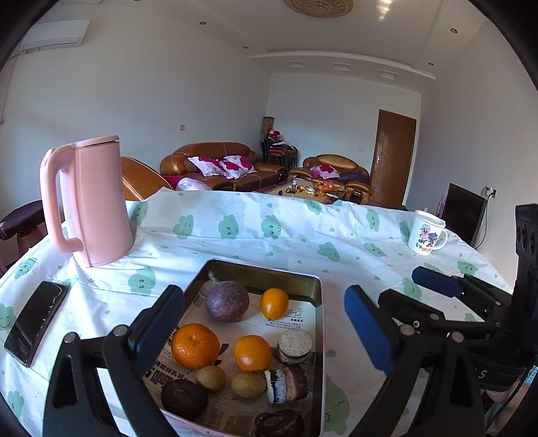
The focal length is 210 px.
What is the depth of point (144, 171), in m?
1.127
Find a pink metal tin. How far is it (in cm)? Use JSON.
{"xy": [259, 269], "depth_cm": 25.9}
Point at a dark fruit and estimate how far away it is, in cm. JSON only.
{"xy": [184, 398], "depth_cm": 11.2}
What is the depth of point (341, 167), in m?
3.668
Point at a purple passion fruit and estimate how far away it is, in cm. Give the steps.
Position in the image: (227, 301)
Endpoints: (206, 293), (247, 309)
Size in the image = sqrt((247 - 206)**2 + (309 - 293)**2) = 44 px
Real size ~ 4.7 cm
Depth = focal length * real size / size in the image = 210 * 4.7 / 44 = 22.4 cm
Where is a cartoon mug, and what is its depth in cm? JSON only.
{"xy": [425, 235], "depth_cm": 39.8}
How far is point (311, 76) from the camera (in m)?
3.606
